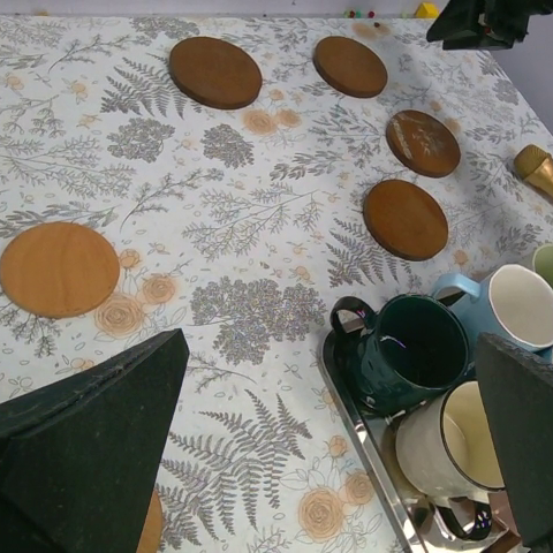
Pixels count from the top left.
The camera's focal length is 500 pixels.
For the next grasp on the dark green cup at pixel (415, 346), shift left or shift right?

right

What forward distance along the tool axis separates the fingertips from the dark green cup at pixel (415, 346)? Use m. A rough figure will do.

0.18 meters

